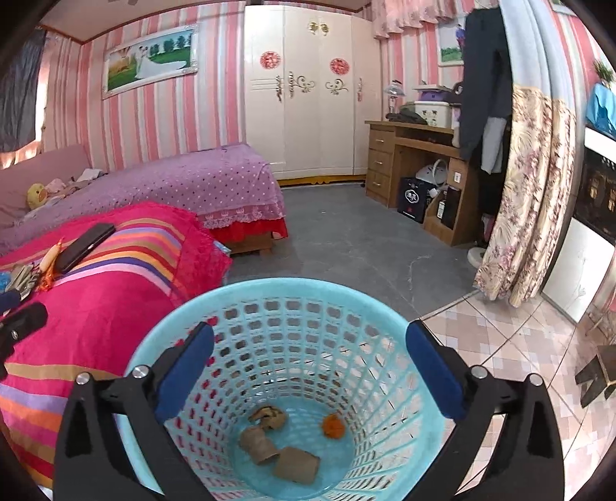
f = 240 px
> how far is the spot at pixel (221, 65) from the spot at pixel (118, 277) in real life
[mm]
approximately 3030 mm
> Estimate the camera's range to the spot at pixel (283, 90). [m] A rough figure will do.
approximately 1.98 m
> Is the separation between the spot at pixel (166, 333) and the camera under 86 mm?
no
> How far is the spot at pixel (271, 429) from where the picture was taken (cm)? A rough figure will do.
approximately 29 cm
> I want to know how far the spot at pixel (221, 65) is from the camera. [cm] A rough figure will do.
approximately 205 cm
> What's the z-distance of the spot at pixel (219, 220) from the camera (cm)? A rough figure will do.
approximately 104 cm
